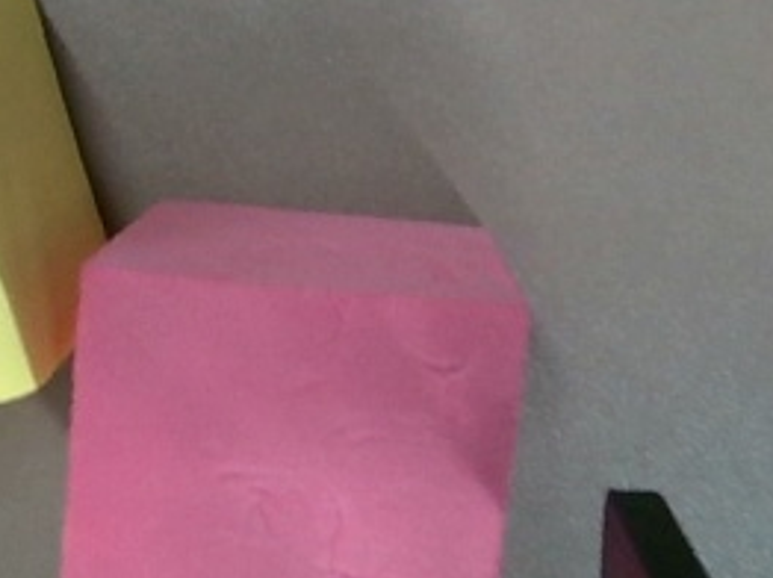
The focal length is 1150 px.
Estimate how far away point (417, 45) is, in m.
0.206
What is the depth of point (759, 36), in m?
0.204
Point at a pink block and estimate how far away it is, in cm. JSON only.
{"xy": [299, 381], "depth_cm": 15.1}
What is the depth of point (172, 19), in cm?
20.6
